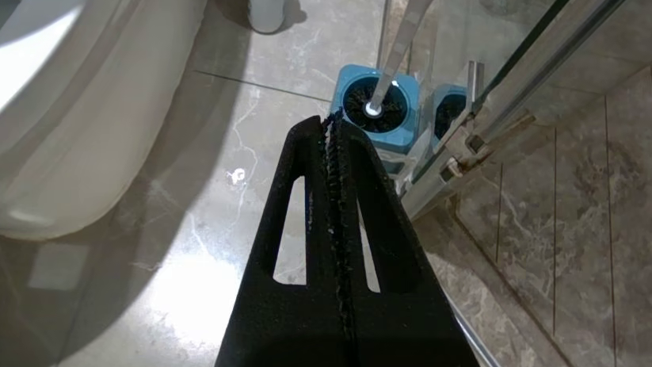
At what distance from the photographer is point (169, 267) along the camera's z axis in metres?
0.68

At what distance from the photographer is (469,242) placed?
73.5cm

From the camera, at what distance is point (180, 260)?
26.95 inches

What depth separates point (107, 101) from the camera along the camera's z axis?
1.852 ft

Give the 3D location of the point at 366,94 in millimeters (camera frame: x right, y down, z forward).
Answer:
(47, -110, 636)

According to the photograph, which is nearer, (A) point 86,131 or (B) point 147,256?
(A) point 86,131

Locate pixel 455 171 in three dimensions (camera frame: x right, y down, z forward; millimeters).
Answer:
(118, -12, 496)

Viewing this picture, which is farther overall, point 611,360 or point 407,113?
point 611,360

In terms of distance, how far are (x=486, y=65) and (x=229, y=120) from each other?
0.42 meters

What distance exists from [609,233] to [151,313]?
0.64 meters

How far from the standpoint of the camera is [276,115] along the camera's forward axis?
2.561ft

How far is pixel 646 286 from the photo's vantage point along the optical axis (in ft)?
2.48

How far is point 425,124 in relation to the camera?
60.2cm

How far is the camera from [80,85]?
1.332ft

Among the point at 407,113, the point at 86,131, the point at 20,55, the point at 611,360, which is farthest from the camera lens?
the point at 611,360

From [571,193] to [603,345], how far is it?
8.23 inches

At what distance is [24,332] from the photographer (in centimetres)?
62.4

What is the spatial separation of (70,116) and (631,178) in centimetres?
77.9

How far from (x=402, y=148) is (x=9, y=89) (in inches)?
16.41

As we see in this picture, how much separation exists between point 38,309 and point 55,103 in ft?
1.24

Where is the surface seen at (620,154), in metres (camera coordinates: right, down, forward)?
(0.444, -0.046, 0.826)

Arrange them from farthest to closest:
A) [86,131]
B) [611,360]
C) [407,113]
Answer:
[611,360] > [407,113] > [86,131]

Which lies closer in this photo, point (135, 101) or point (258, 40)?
point (135, 101)
